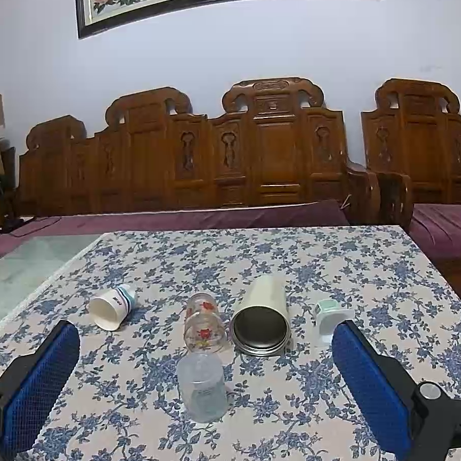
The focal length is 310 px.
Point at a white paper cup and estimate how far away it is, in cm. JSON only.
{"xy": [110, 306], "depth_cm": 54.0}
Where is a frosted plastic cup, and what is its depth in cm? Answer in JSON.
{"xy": [200, 373], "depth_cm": 33.9}
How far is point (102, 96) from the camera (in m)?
1.71
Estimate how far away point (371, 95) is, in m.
1.35
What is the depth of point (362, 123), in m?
1.39
